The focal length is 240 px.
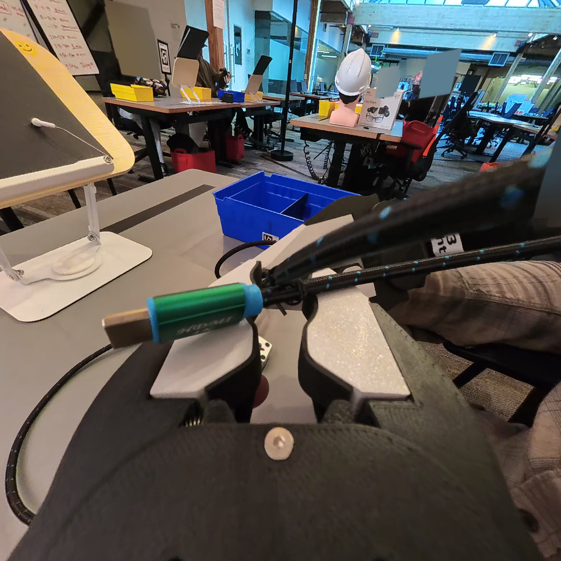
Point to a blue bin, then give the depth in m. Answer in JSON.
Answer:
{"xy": [258, 212], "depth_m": 0.475}

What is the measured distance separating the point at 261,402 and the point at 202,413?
9.70 inches

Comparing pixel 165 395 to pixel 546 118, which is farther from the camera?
pixel 546 118

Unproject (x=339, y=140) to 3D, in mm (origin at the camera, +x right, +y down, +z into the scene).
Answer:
(408, -975, 1637)

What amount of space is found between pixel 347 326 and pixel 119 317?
0.07 metres

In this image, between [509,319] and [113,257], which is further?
[113,257]

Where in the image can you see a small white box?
(264, 349)

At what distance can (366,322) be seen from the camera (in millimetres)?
84

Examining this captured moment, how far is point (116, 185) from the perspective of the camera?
2463 mm

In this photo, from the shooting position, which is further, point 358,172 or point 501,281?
point 358,172

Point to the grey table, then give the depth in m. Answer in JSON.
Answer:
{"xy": [182, 212], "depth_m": 0.644}

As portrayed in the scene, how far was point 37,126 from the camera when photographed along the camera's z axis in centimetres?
34.1

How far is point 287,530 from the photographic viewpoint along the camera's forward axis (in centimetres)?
3.8

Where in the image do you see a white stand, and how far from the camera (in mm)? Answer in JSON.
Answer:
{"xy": [60, 267], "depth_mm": 421}

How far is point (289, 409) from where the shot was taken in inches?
11.22

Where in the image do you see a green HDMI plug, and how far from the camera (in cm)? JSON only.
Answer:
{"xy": [197, 312], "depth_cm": 7.1}

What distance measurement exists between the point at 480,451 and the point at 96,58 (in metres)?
3.70

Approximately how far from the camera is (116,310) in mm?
374

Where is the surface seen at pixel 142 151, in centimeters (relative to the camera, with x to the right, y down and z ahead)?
(-166.5, -155.2, 283.3)

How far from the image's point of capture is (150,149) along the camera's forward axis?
92.30 inches

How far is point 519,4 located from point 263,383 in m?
8.08

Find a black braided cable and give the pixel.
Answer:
[394,270]

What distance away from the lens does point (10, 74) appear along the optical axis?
1.115 ft
